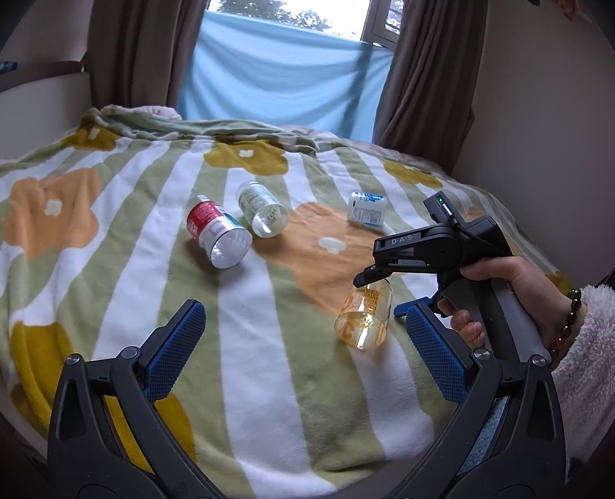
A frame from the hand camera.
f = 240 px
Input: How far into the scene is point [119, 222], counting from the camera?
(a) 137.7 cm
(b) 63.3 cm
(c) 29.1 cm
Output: c
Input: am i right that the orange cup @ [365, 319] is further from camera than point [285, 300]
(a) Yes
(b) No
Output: b
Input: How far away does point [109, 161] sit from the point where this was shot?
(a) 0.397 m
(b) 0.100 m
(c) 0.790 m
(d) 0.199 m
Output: a
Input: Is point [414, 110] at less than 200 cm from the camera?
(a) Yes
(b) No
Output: a
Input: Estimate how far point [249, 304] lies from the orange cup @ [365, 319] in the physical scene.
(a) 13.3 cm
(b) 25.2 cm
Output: a
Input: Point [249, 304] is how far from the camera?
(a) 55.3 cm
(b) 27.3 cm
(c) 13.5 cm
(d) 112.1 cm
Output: b
